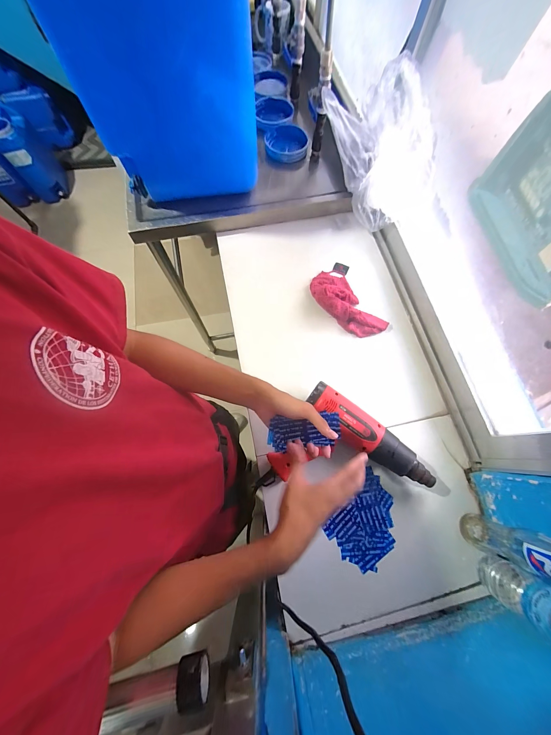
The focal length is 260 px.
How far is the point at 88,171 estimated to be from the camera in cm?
184.7

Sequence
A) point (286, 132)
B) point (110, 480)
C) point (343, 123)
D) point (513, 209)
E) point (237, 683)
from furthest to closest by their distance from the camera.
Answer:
point (286, 132) > point (343, 123) > point (513, 209) > point (237, 683) > point (110, 480)

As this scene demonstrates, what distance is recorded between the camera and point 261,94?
0.814 m

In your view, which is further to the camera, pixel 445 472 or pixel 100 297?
pixel 445 472

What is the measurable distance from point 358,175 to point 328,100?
152mm

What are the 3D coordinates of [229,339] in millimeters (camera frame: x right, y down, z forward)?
(-237, -147, 1345)

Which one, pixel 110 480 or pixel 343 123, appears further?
pixel 343 123

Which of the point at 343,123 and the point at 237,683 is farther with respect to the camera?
the point at 343,123

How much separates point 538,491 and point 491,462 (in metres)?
0.095

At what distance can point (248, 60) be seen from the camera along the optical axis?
461mm

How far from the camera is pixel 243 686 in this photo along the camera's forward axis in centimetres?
29.9

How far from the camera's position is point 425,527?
498 mm

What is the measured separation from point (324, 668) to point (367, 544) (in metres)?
0.181

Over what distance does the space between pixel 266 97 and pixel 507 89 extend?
723 mm

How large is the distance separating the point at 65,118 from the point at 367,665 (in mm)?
3060

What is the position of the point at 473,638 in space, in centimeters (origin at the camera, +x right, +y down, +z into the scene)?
(29.9, 40.9, 39.0)

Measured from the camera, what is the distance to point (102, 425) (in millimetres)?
226

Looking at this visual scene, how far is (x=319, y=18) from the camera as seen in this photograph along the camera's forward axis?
1014mm

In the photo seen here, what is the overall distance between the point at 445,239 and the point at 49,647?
74.7 centimetres

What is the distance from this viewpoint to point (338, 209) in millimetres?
721

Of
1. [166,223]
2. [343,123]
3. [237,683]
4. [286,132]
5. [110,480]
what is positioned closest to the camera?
[110,480]

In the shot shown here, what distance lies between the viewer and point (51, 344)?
0.665 ft

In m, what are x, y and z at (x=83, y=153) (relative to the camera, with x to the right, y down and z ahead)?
(-1.462, -1.625, 1.966)
